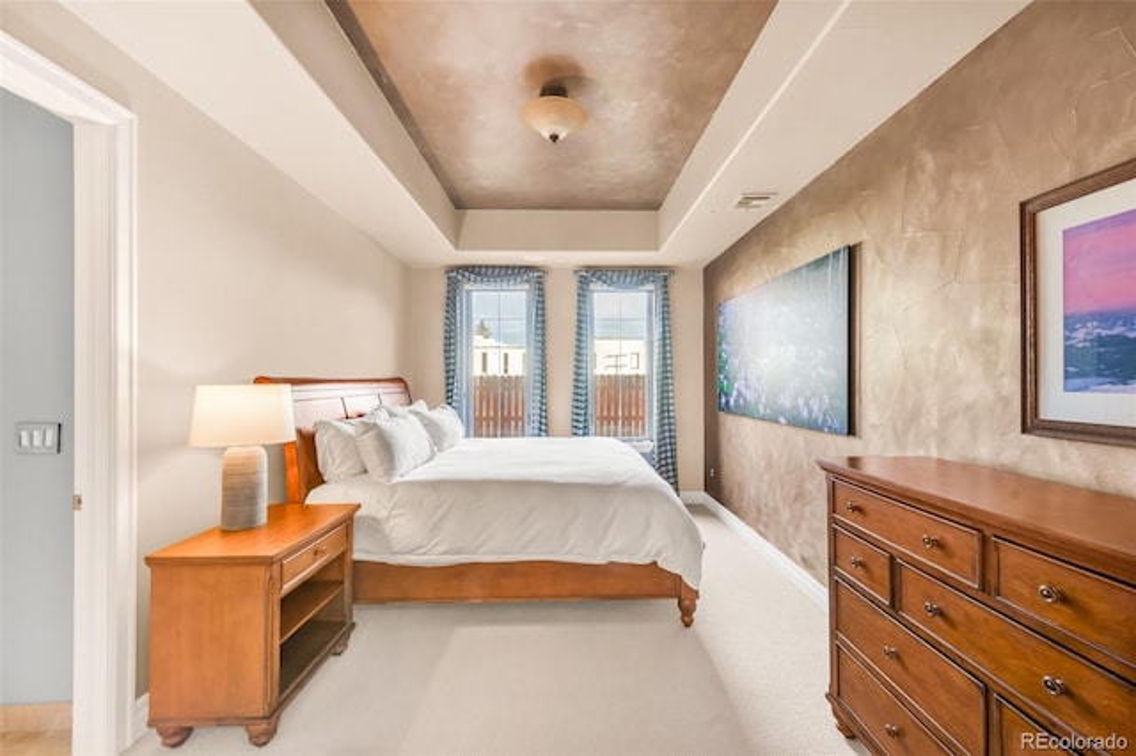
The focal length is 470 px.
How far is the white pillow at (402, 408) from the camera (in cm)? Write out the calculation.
Endpoints: (376, 412), (426, 405)
True size ≈ 38.3 cm
Size in the image = sqrt((426 - 376)^2 + (412 - 405)^2) = 50 px
Distance from the camera = focal length * true size / size in the image = 470 * 38.3 / 50 = 360.0 cm
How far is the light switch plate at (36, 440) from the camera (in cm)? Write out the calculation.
Endpoints: (15, 437), (61, 437)
True size ≈ 17.3 cm
Size in the image = 61 - 15 = 46 px
Distance from the camera = focal length * true size / size in the image = 470 * 17.3 / 46 = 176.8 cm
